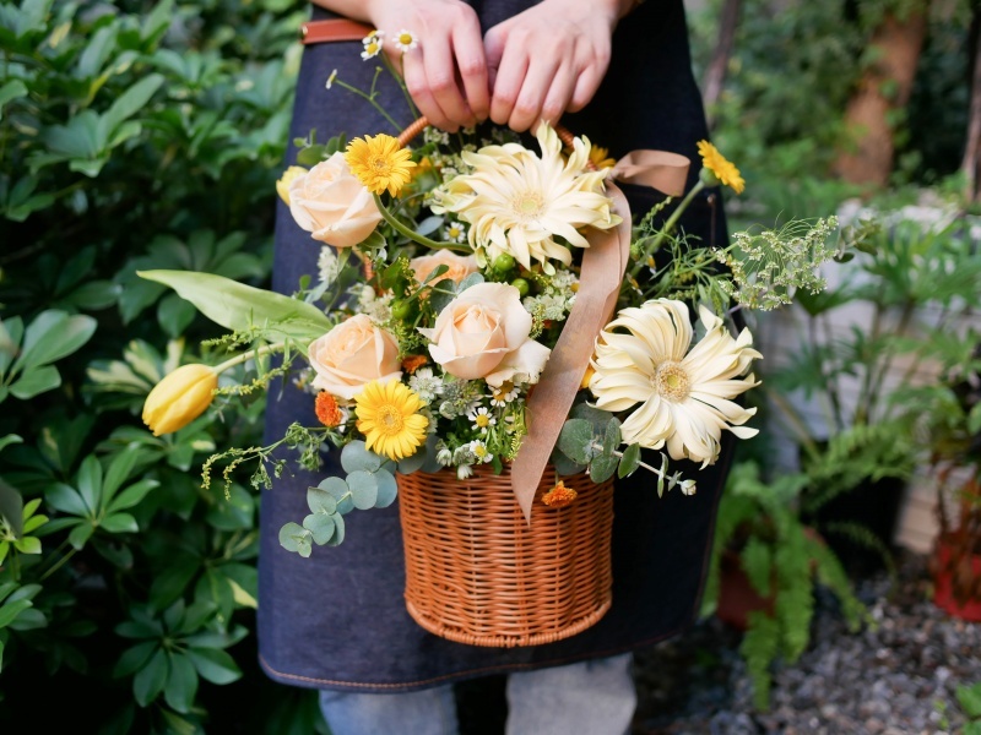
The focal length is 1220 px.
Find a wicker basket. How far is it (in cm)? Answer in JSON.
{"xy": [503, 557], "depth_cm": 89.6}
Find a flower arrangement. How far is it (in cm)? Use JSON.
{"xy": [486, 317], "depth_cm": 83.8}
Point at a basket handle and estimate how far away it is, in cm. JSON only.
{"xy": [426, 123], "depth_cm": 96.4}
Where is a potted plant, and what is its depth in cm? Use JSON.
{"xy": [770, 570], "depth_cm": 175.2}
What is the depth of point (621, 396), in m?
0.851
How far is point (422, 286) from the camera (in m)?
0.886
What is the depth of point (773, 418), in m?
2.117
